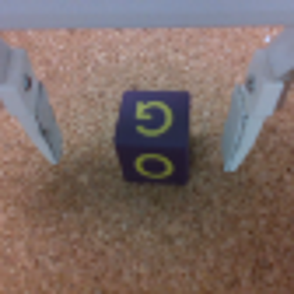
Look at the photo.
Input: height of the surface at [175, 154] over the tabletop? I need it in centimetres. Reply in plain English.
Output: It's 2.8 cm up.
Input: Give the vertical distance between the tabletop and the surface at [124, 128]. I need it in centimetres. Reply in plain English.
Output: Its height is 3.5 cm.
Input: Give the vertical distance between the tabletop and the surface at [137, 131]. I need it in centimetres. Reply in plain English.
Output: Its height is 3.5 cm.
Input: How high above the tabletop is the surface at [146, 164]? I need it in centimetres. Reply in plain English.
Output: Its height is 1.9 cm.
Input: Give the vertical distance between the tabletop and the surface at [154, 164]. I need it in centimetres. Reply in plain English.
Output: Its height is 1.9 cm.
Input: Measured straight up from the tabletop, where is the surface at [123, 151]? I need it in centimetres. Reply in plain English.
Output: It's 2.9 cm up.
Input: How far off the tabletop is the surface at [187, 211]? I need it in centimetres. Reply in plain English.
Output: It's 0.0 cm up.
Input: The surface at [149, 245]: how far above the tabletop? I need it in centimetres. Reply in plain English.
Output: It's 0.0 cm up.
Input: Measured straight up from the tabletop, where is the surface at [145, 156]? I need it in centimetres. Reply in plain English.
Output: Its height is 2.5 cm.
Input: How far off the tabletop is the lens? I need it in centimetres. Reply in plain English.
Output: The camera is at 17.1 cm.
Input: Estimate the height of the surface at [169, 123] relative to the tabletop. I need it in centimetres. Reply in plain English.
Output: It's 3.5 cm up.
